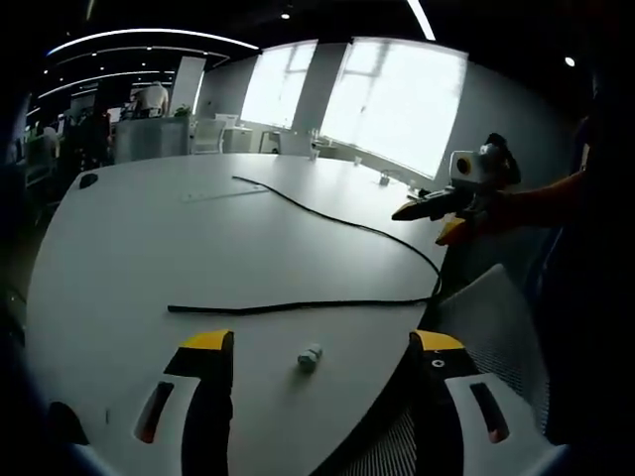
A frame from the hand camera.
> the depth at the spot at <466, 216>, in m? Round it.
Around 0.24 m.
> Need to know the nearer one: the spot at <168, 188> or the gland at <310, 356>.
The gland at <310, 356> is closer to the camera.
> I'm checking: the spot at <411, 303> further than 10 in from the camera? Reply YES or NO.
YES
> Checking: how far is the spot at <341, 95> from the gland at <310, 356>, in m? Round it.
Best guess: 3.52 m.
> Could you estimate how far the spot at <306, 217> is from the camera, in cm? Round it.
Looks like 57 cm.
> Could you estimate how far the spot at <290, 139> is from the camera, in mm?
1555 mm or so.
